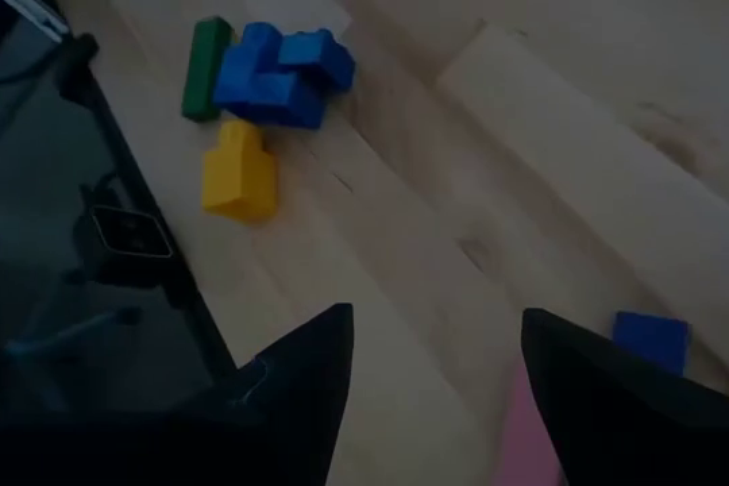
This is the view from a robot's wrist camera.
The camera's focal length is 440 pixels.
> Along the image's horizontal, which way should someone push the blue block at column 654, row 336 to move it toward the pink block at column 524, row 431, right or left?
Left
> Which of the pink block at column 524, row 431 or the blue block at column 654, row 336 survives longer if the picture is cropped downward from its top?
The pink block
> Splitting the image down the middle and listing items per half, on which half's list, left or right, does the pink block at column 524, row 431 not appear?
Left
> Compared with the pink block at column 524, row 431, does the blue block at column 654, row 336 have more room between it and the photo's bottom edge?
Yes
> Suppose the blue block at column 654, row 336 moved straight down the image without any sideways drift. Would it end up in the left half of the frame?
No
